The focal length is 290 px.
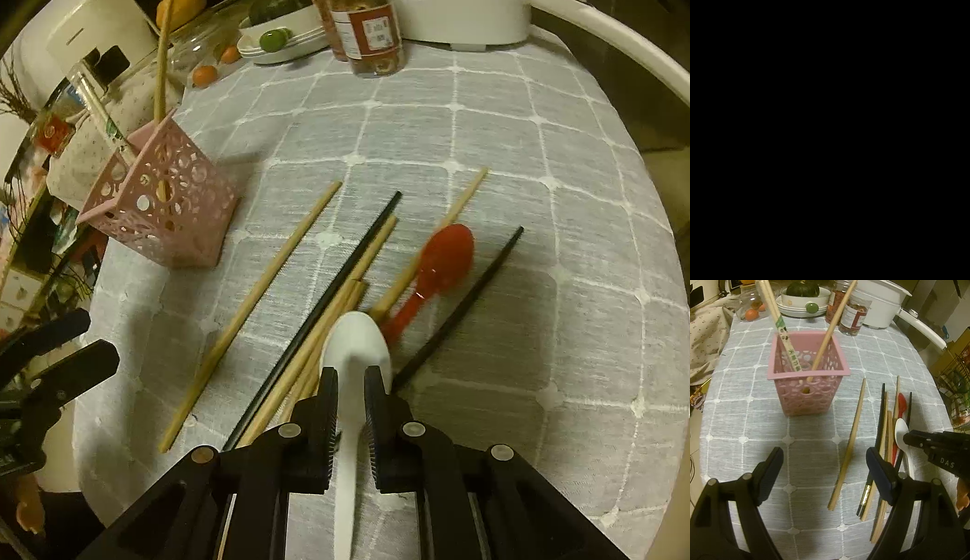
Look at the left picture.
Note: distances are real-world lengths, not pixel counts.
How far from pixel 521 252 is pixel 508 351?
0.191 feet

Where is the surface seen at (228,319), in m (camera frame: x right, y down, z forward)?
(-0.078, 0.026, 0.180)

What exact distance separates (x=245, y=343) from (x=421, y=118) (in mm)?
211

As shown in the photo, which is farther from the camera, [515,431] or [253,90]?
[253,90]

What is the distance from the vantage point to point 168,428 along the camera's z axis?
16.3cm

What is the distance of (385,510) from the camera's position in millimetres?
113

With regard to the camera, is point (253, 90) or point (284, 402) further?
point (253, 90)

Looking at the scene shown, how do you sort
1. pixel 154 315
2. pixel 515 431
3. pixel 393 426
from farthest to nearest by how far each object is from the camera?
pixel 154 315
pixel 515 431
pixel 393 426

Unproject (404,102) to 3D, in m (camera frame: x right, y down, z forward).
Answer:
(0.050, -0.155, 0.210)

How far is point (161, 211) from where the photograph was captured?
146 millimetres

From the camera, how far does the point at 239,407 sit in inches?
6.13

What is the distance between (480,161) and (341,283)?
0.422ft

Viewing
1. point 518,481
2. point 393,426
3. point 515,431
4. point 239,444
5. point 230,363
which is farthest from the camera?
point 230,363

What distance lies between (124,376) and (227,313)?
5.46 inches

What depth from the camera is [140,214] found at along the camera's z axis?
13.0 cm

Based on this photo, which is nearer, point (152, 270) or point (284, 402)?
point (284, 402)

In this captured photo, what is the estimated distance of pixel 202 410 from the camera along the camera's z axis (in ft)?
0.531

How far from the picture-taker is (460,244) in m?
0.149

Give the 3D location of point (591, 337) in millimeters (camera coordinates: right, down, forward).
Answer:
(137, 29, 113)

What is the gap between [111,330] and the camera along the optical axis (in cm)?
22.0

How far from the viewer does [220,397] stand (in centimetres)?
16.2

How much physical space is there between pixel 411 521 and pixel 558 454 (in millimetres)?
86

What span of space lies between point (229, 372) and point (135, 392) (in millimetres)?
114
